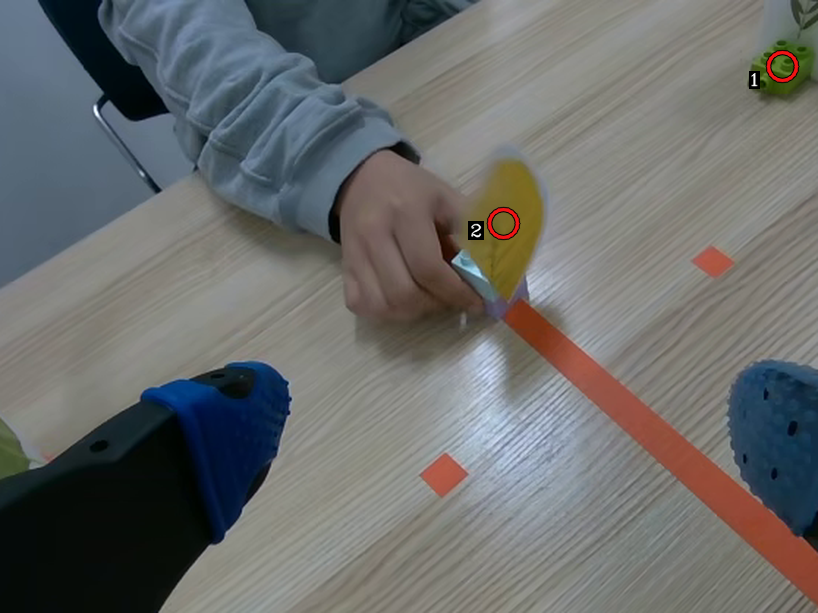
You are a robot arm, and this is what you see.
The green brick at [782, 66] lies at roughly 15.5 inches from the camera.
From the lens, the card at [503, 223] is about 11.8 inches away.
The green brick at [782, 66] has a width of 1.7 inches.
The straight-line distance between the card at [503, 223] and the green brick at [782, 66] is 10.1 inches.
